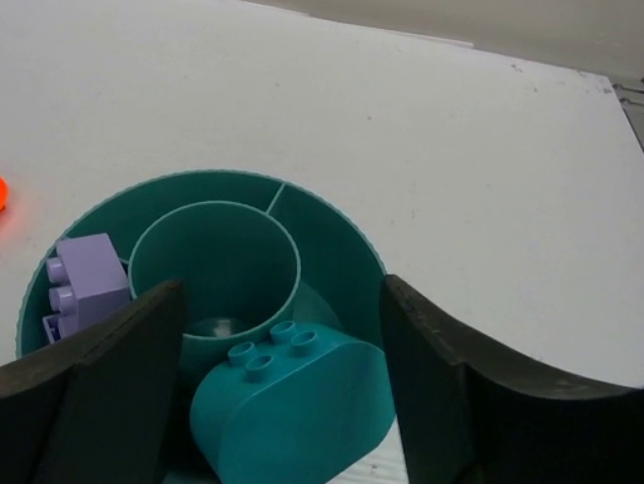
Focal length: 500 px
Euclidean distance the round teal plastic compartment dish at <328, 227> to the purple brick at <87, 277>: 0.11 metres
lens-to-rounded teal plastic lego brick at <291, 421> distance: 0.15 metres
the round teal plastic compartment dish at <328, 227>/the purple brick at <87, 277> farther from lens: The round teal plastic compartment dish
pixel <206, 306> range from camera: 0.24 metres
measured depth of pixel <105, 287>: 0.17 metres
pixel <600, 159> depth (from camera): 0.46 metres
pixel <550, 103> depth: 0.51 metres
